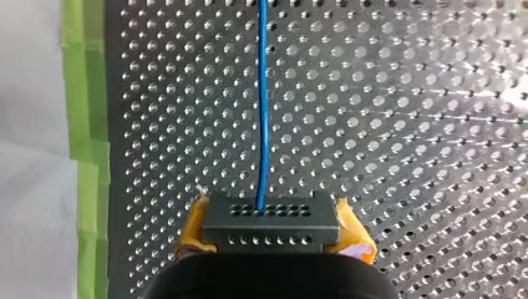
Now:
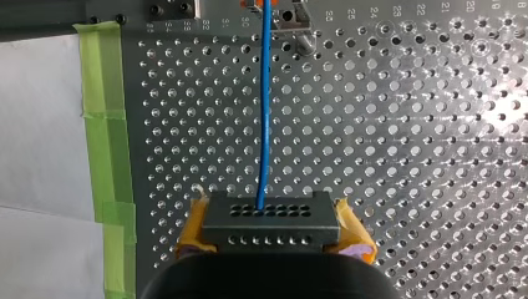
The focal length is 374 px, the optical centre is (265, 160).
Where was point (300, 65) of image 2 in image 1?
[309, 24]
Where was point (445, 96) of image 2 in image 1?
[463, 69]
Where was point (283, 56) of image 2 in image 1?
[291, 13]
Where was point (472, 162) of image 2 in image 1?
[485, 143]
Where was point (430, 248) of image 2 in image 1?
[429, 231]
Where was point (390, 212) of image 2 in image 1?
[391, 190]
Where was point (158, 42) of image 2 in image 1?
out of view
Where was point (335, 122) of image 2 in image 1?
[341, 90]
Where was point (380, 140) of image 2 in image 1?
[388, 112]
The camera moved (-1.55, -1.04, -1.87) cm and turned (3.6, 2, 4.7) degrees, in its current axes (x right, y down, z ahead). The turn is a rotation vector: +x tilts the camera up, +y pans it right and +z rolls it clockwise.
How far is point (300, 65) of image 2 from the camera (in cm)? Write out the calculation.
In image 1: (309, 24)
Lens distortion: small
With the camera's turn undone = (309, 24) rotated by (-3.6, -2, -4.7) degrees = (285, 48)
Shift in y = 48 - 65 = -17 px
Pixels from centre = 48 - 160 = -112 px
Depth = (focal length * move down - pixels from centre * move ahead) / shift = (374 * (-1.04) - (-112) * (-1.87)) / (-17) = (-388.96 - 209.44) / (-17) = -598.4 / (-17) = 35.2 cm
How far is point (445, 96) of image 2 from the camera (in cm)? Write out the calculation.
In image 1: (463, 69)
Lens distortion: small
With the camera's turn undone = (463, 69) rotated by (-3.6, -2, -4.7) degrees = (437, 80)
Shift in y = 80 - 96 = -16 px
Pixels from centre = 80 - 160 = -80 px
Depth = (focal length * move down - pixels from centre * move ahead) / shift = (374 * (-1.04) - (-80) * (-1.87)) / (-16) = (-388.96 - 149.6) / (-16) = -538.56 / (-16) = 33.7 cm
